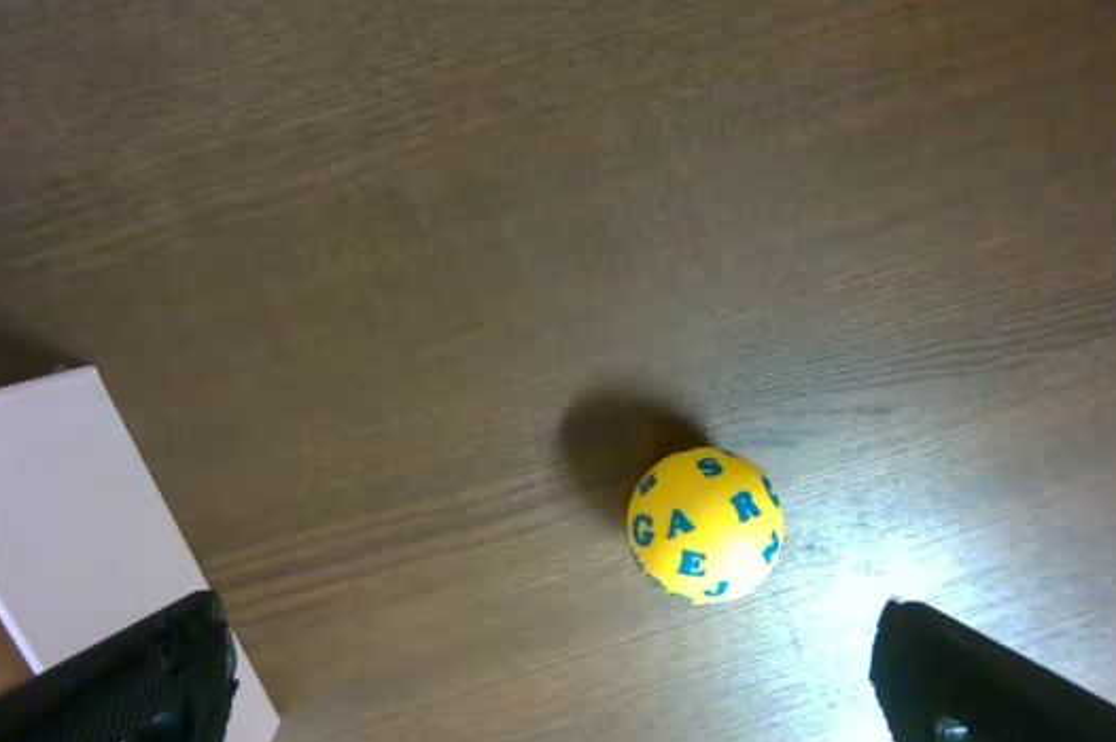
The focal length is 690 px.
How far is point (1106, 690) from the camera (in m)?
0.372
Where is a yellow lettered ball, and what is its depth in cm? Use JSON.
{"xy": [707, 522], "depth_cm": 26.5}
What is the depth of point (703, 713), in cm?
34.8
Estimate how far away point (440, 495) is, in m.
0.315
